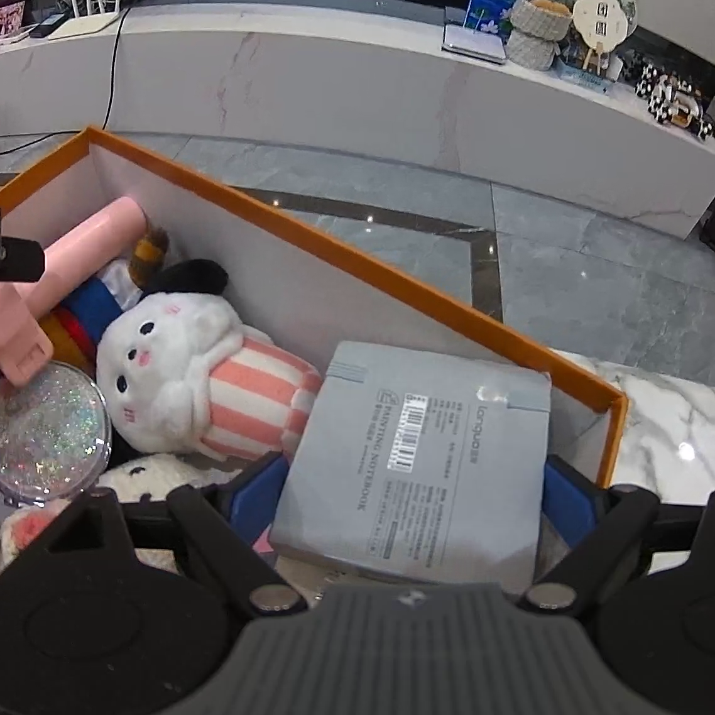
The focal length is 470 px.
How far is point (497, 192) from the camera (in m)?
1.103
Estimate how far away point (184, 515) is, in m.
0.078
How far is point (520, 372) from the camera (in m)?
0.154
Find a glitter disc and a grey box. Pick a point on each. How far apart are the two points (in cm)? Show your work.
Glitter disc: at (43, 438), depth ≈ 15.0 cm
Grey box: at (416, 475), depth ≈ 12.6 cm
Difference in the image plane ≈ 15.6 cm
Depth difference = 15.0 - 12.6 = 2.4 cm
Total distance = sqrt(difference in the image plane^2 + depth difference^2) = sqrt(15.6^2 + 2.4^2) = 15.8 cm
